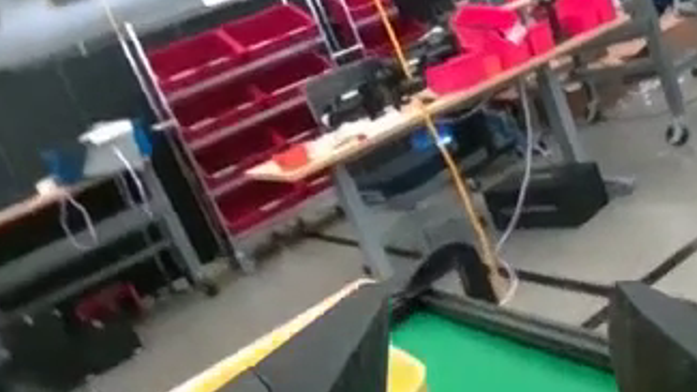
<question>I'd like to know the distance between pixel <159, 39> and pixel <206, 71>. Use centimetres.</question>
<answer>about 30 cm</answer>
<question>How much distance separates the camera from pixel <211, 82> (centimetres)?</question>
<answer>about 394 cm</answer>
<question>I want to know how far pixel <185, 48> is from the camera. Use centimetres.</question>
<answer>about 392 cm</answer>
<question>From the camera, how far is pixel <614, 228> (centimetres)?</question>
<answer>about 259 cm</answer>
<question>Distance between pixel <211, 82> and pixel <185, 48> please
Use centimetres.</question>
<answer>about 23 cm</answer>
